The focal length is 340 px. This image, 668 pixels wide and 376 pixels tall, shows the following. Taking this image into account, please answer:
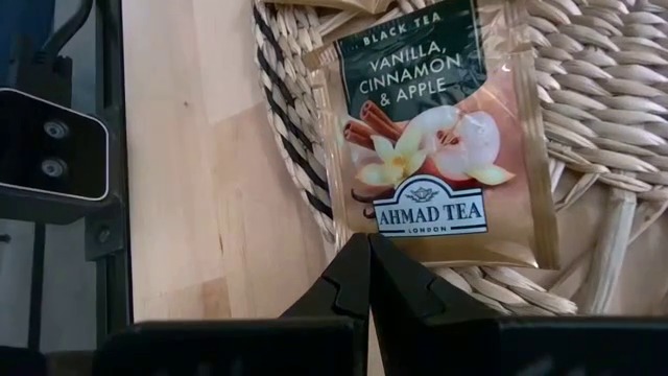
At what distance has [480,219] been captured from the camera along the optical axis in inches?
3.36

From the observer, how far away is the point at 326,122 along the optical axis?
104 mm

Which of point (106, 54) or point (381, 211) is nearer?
point (381, 211)

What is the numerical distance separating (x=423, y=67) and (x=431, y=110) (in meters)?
0.013

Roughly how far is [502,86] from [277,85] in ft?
0.234

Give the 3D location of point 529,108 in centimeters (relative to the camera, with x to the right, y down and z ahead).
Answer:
(4.7, -2.0, 8.3)

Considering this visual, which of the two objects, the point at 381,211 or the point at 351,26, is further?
the point at 351,26

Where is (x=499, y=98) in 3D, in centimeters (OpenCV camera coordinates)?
(4.0, -2.3, 8.6)

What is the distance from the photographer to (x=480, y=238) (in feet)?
0.280

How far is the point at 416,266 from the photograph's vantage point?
0.080 m

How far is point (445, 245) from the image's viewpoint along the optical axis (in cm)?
8.9

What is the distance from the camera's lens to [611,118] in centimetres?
8.5

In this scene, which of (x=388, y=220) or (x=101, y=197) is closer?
(x=388, y=220)

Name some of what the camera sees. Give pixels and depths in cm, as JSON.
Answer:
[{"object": "tea sachet", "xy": [438, 136], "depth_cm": 9.0}]

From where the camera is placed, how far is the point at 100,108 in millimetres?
167

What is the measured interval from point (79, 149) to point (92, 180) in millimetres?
14

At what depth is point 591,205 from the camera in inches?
3.26

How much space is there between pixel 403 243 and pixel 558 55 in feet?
0.215
